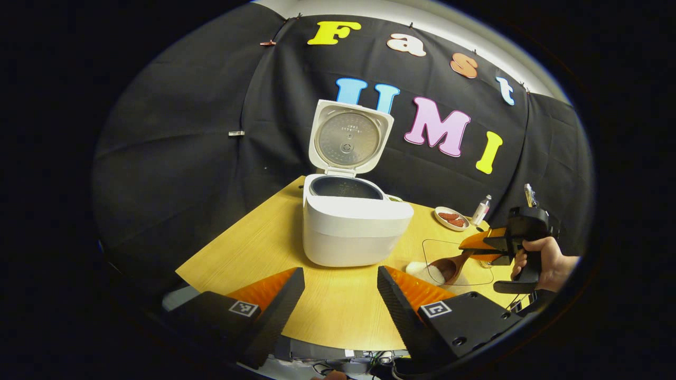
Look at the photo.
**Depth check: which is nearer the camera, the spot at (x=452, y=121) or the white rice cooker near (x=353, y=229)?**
white rice cooker near (x=353, y=229)

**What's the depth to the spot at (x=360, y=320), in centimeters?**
24.0

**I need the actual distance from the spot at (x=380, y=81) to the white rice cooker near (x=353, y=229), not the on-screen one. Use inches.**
34.5

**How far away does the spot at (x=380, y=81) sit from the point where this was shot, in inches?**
27.3

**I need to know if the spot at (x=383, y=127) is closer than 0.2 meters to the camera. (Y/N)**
N

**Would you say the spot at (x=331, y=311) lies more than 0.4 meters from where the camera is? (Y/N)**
N

